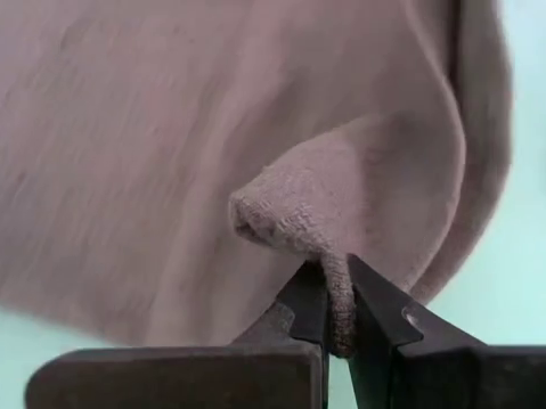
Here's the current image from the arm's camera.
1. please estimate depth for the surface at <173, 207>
The distance between the lens and the surface at <173, 207> is 0.196 m.
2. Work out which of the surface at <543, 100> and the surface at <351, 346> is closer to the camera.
The surface at <543, 100> and the surface at <351, 346> differ in depth, and the closer of them is the surface at <351, 346>.
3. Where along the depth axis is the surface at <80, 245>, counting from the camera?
The camera is separated from the surface at <80, 245> by 0.187 m.
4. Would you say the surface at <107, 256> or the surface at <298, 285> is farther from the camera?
Of the two, the surface at <107, 256> and the surface at <298, 285>, the farther is the surface at <107, 256>.
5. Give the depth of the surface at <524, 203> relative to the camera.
The camera is separated from the surface at <524, 203> by 0.264 m.
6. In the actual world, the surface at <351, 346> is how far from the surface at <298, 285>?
The segment joining the surface at <351, 346> and the surface at <298, 285> has a length of 0.019 m.
